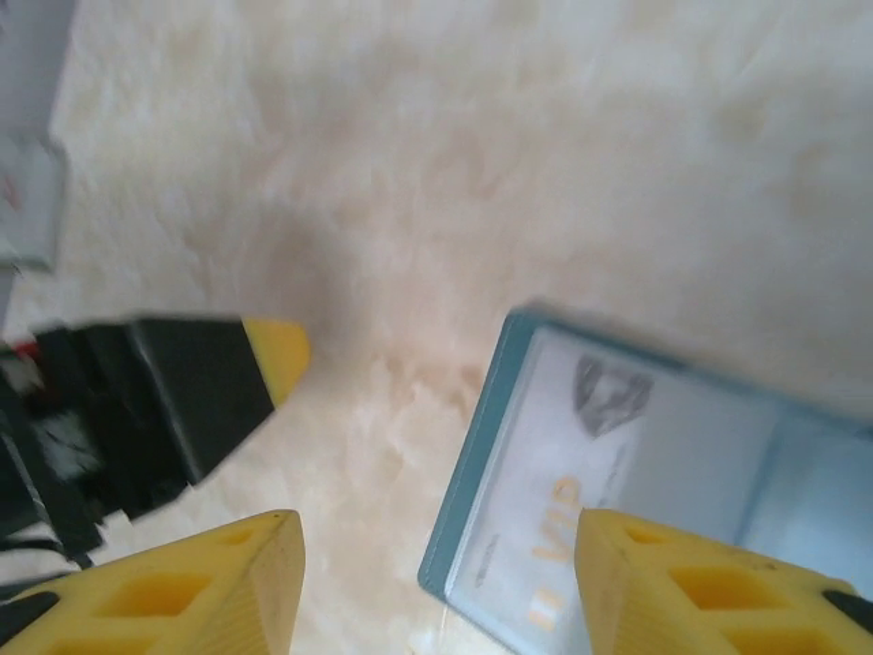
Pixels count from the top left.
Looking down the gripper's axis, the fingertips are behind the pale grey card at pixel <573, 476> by 6.0 centimeters.
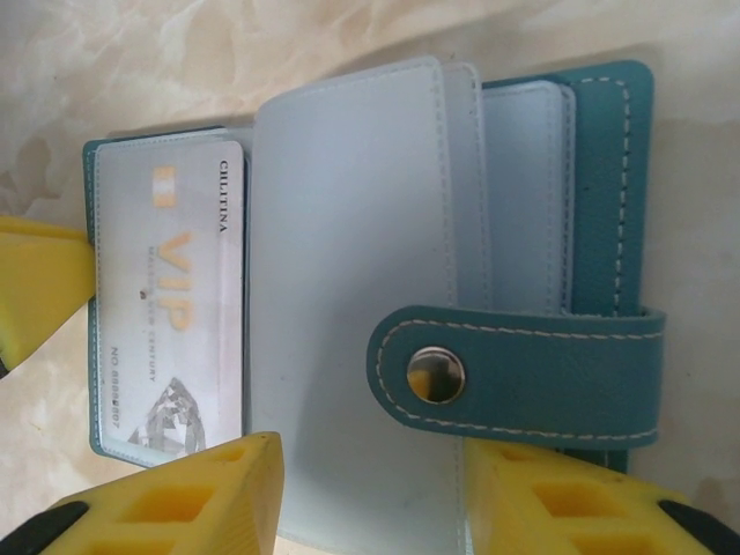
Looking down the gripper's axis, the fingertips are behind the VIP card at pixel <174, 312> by 4.1 centimeters.
